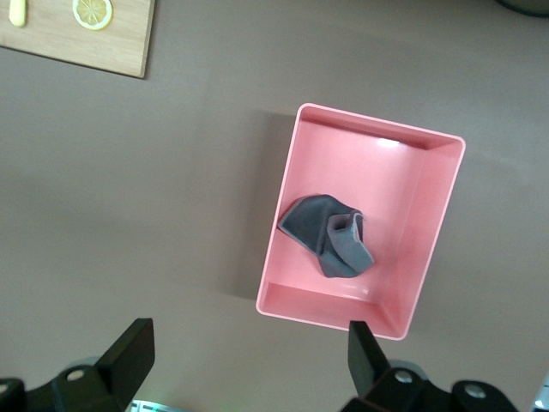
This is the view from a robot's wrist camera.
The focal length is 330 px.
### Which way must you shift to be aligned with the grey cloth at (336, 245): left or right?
right

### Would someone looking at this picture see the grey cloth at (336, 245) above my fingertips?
yes

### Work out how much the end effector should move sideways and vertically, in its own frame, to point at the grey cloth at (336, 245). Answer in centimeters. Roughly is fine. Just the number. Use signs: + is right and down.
(11, 4)

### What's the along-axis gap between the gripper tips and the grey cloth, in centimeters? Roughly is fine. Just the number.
35

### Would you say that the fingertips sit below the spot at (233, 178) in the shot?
yes

